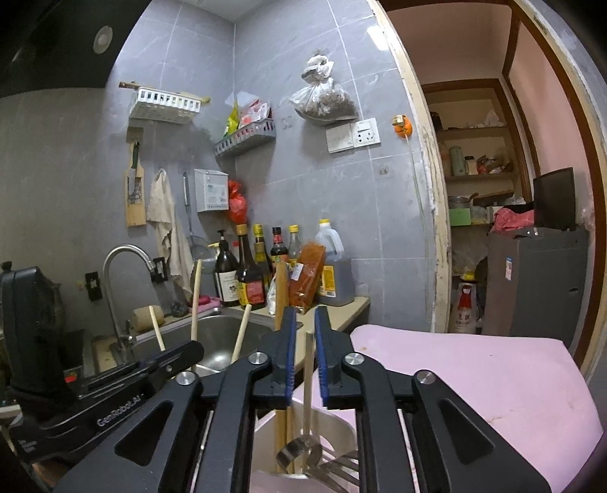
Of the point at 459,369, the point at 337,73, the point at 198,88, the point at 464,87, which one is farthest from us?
the point at 464,87

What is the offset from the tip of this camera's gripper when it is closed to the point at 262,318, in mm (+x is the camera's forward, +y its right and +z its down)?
(502, -110, 145)

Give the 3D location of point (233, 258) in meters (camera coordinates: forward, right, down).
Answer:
(0.774, -0.229, 0.017)

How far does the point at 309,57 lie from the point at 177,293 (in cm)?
99.8

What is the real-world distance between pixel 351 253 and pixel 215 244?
489 millimetres

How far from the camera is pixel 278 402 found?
0.065 m

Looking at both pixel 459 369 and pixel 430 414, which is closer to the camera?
pixel 430 414

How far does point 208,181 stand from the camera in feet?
2.494

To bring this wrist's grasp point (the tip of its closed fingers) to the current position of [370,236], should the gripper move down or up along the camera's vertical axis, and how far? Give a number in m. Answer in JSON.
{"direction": "up", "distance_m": 0.087}

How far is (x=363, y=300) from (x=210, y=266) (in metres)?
0.539

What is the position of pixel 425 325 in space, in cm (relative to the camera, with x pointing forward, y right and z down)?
(61.1, 37.4, 21.8)

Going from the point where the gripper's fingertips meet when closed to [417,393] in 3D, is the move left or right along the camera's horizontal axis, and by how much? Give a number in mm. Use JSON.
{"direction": "right", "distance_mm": 35}

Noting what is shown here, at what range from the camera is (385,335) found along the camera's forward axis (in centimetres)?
43.1

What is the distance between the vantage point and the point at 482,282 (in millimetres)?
1207

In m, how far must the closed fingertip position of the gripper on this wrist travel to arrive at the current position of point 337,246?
0.539

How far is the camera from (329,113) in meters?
0.604

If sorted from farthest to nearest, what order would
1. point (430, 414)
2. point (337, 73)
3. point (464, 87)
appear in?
point (464, 87) → point (337, 73) → point (430, 414)

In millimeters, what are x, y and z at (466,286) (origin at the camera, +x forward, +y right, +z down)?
(1288, 1124, 225)

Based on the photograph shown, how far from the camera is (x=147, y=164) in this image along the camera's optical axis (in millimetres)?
621

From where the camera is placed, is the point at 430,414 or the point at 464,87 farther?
the point at 464,87

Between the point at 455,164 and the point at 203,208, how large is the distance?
70.33 inches

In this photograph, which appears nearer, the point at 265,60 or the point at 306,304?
the point at 306,304

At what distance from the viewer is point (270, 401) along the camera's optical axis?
0.064 metres

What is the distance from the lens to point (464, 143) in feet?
4.608

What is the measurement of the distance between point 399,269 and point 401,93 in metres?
0.538

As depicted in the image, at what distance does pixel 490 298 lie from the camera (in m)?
1.016

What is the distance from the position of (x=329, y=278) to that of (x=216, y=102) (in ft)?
2.936
